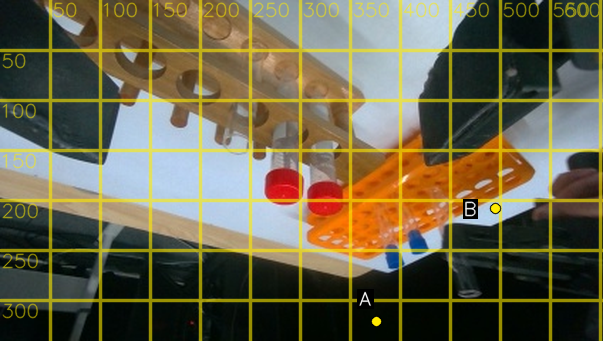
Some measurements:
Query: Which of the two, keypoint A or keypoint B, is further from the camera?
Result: Keypoint A.
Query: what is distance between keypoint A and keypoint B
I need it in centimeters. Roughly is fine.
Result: About 116 cm.
